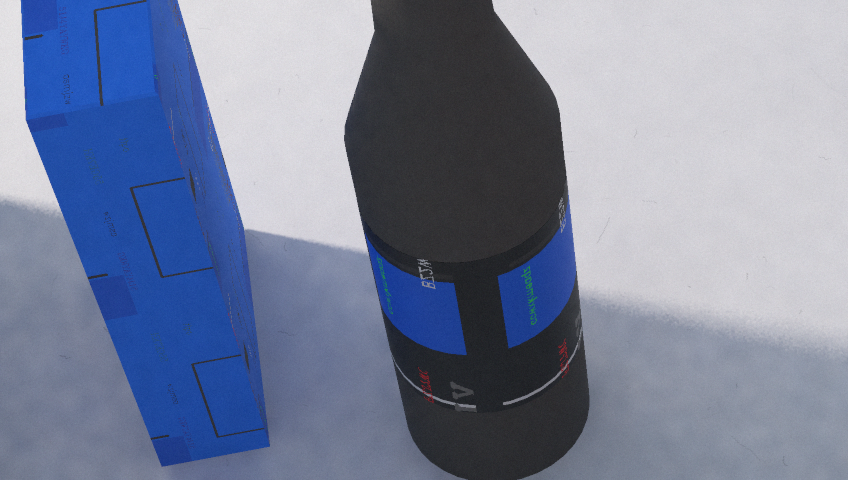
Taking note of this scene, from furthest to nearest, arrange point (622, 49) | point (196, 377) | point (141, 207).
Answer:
point (622, 49)
point (196, 377)
point (141, 207)

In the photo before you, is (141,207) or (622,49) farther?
(622,49)

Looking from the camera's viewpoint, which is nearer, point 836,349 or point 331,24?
point 836,349

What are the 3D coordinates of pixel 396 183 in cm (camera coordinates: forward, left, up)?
(59.5, 0.7, 1.5)

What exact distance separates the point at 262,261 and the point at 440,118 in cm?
20.2

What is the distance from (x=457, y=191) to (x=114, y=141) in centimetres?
9.3

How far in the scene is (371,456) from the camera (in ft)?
2.342

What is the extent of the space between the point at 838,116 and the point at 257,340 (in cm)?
21.8

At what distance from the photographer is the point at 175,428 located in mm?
704

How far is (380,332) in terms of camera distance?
0.744m

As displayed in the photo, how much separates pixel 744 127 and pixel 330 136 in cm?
14.8

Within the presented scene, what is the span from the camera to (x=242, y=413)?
703mm

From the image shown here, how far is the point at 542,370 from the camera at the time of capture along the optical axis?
66.4 centimetres

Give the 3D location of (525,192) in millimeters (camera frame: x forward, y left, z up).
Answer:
(600, -27, 13)

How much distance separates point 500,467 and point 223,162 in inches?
5.59

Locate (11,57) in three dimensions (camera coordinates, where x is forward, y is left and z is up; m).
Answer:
(0.844, 0.157, 0.069)

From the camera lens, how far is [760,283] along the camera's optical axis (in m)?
0.738

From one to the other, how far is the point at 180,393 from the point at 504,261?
0.426 feet

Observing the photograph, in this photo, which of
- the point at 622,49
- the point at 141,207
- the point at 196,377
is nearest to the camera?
the point at 141,207

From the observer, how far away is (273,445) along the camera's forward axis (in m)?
0.721

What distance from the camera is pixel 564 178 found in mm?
624

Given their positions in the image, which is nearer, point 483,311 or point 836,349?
point 483,311

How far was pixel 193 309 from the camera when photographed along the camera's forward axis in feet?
2.161
